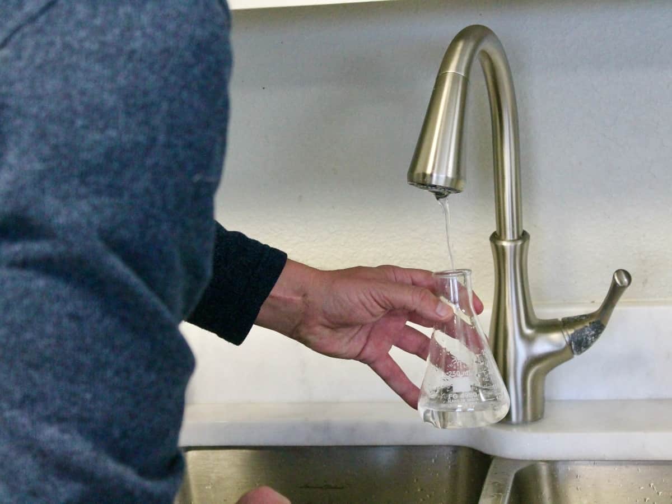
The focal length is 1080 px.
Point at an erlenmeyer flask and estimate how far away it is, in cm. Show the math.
Pixel: (461, 363)
Endpoints: (453, 271), (466, 427)
Apparent size = √((466 − 453)² + (427 − 271)²) = 157 px
Real size ≈ 14.0 cm
Depth = focal length × real size / apparent size = 1080 × 14.0 / 157 = 96.3 cm
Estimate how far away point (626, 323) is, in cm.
112.0
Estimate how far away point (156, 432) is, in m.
0.656
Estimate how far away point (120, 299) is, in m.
0.635
